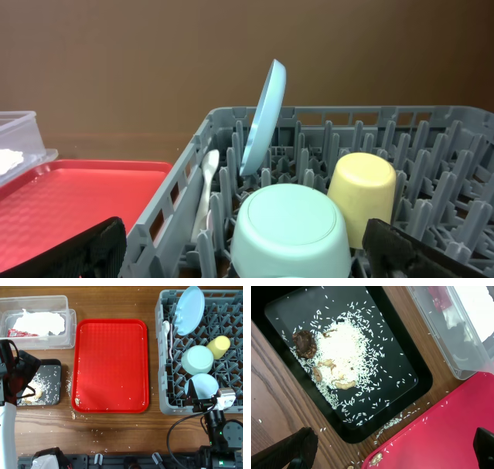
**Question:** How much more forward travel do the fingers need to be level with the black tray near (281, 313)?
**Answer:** About 20.6 cm.

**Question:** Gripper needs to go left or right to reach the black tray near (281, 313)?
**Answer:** Left, I think.

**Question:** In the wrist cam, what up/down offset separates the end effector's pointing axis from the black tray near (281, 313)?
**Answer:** Looks like 5.0 cm up.

